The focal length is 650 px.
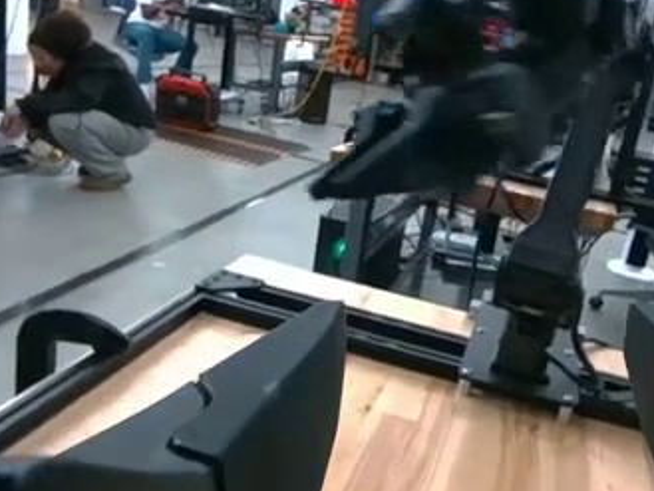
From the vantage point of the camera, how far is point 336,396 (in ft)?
0.33

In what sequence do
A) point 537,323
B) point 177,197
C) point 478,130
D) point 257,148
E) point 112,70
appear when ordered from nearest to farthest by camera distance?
point 478,130 → point 537,323 → point 112,70 → point 177,197 → point 257,148

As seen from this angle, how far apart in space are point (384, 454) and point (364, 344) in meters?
0.17

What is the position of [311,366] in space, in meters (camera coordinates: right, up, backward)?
(-0.002, -0.016, -0.085)

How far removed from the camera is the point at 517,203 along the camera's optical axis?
5.259 ft

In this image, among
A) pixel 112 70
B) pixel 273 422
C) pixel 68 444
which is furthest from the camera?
pixel 112 70

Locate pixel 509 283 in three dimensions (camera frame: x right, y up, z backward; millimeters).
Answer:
(189, -39, -646)

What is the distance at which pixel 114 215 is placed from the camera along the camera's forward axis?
11.417 feet

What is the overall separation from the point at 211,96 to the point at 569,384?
5.01 meters

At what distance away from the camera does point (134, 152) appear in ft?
12.19

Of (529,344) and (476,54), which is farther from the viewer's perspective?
(529,344)

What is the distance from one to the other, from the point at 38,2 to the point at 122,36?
1256 millimetres

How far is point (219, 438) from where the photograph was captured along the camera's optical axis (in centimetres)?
6.5

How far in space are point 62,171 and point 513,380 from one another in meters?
3.76

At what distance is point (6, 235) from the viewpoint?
3.08 m

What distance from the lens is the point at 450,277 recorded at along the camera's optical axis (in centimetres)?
279.6

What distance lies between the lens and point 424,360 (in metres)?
0.70

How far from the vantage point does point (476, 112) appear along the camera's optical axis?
0.37 meters

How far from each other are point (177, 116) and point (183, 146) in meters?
0.55

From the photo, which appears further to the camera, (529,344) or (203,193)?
(203,193)

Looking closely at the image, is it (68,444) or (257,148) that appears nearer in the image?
(68,444)

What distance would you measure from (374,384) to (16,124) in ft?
12.04

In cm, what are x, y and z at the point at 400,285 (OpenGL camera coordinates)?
(31.4, -16.6, -269.1)
